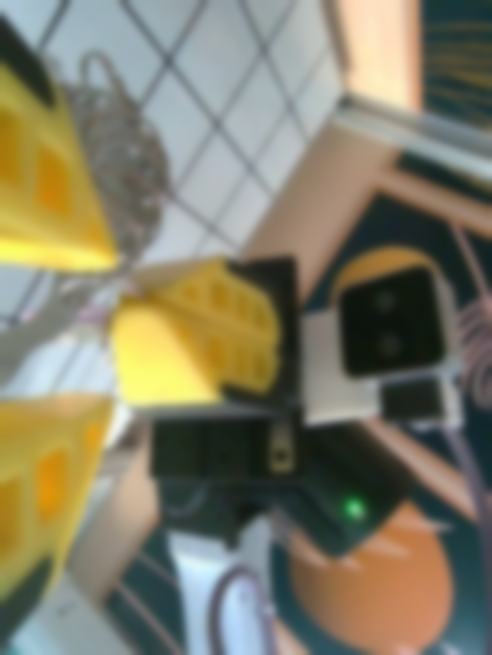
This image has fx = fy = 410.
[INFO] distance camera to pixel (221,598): 25.7 cm.
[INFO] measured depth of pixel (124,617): 72.8 cm.
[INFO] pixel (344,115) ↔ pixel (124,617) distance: 97.7 cm.
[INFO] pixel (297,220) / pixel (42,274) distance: 45.5 cm.
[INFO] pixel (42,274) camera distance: 40.8 cm.
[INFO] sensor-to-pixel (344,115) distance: 69.9 cm.
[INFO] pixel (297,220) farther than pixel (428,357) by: 57.4 cm.
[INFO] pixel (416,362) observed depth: 15.0 cm.
